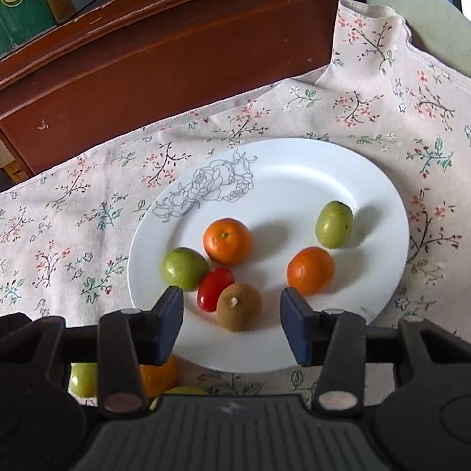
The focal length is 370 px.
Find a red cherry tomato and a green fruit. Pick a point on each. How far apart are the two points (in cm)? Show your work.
Red cherry tomato: pixel (219, 278), depth ≈ 22.9 cm
Green fruit: pixel (333, 223), depth ≈ 22.6 cm
Gap in the image plane ≈ 8.1 cm
Depth gap = 22.9 - 22.6 = 0.3 cm
Total distance = √(gap in the image plane² + depth gap²) = √(8.1² + 0.3²) = 8.1 cm
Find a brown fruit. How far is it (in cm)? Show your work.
Location: (238, 309)
Edge pixels: (239, 283), (239, 331)
Size in the image = 331 - 283 = 48 px
Real size ≈ 2.8 cm
Depth = focal length × real size / size in the image = 370 × 2.8 / 48 = 21.6 cm
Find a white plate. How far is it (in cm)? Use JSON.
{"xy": [276, 186], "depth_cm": 29.5}
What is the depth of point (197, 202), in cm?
30.5
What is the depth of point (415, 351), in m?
0.069
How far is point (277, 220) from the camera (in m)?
0.270
